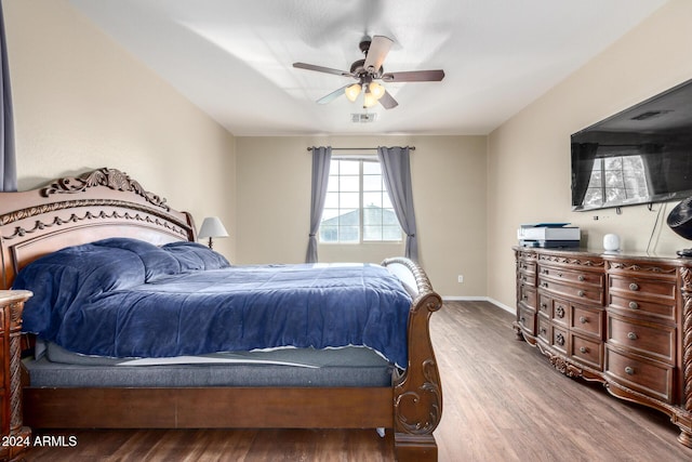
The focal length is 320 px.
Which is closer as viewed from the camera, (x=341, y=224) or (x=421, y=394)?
(x=421, y=394)

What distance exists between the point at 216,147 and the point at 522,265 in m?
4.20

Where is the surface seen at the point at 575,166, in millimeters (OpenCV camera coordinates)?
(2216, -626, 3062)

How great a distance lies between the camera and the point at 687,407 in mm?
1689

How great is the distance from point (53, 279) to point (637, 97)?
408 cm

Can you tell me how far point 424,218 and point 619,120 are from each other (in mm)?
2837

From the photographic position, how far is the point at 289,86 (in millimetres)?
3402

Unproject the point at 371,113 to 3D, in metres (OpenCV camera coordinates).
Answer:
(0.33, -1.54, 4.14)

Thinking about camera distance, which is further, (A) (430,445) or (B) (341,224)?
(B) (341,224)

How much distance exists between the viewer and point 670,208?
219cm

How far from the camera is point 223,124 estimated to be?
4719 millimetres

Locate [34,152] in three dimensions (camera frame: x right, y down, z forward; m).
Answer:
(-1.95, -0.49, 1.99)

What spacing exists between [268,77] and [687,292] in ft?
11.7

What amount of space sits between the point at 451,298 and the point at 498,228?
4.31ft

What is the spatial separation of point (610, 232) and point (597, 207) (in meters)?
0.24

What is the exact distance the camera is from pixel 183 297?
168 centimetres

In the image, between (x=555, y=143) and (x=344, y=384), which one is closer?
(x=344, y=384)

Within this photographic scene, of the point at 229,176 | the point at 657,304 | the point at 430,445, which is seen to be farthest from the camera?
the point at 229,176

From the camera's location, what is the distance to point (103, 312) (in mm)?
1608

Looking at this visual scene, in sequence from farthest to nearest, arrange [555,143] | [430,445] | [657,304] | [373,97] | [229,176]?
1. [229,176]
2. [555,143]
3. [373,97]
4. [657,304]
5. [430,445]

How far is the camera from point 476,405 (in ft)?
6.77

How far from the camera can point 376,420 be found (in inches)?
62.6

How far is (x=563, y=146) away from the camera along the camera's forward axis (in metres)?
3.33
